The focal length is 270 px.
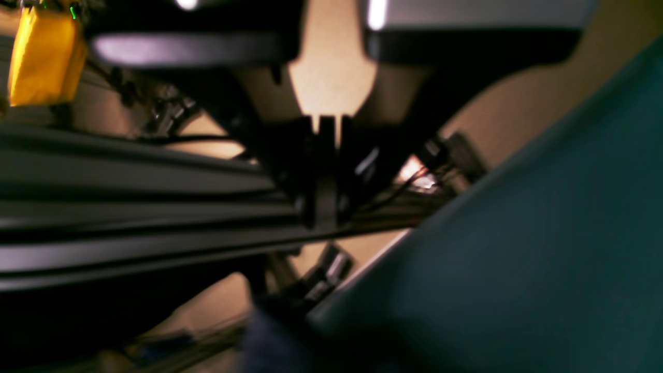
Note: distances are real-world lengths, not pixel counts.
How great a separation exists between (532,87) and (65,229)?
3.027 ft

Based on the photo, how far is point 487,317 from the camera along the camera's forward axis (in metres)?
0.125

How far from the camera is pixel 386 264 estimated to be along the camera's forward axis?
0.153m

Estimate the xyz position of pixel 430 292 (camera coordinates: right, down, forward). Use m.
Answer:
(0.051, 0.055, 0.139)

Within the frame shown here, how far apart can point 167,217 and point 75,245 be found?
38 millimetres

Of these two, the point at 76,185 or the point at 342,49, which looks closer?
the point at 76,185

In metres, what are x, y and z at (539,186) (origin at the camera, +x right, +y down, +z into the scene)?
(0.090, 0.000, 0.119)

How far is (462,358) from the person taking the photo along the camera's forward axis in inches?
5.12

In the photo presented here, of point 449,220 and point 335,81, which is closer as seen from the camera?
point 449,220

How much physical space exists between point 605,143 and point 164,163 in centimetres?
22.2

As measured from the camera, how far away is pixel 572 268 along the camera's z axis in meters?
0.111

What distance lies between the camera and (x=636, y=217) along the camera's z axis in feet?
0.329

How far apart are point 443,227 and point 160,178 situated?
0.164 m

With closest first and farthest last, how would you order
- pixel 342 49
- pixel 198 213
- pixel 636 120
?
pixel 636 120 < pixel 198 213 < pixel 342 49

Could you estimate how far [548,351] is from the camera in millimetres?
112

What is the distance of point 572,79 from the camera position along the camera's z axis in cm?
67.7

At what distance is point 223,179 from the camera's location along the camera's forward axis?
0.191 m

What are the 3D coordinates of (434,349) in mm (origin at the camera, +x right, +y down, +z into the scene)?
(51, 81, 136)

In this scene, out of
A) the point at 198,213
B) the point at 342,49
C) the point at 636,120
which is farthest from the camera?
the point at 342,49

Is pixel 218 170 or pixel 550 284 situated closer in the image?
pixel 550 284

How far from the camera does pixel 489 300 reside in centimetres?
12.5

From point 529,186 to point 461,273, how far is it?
0.163 feet
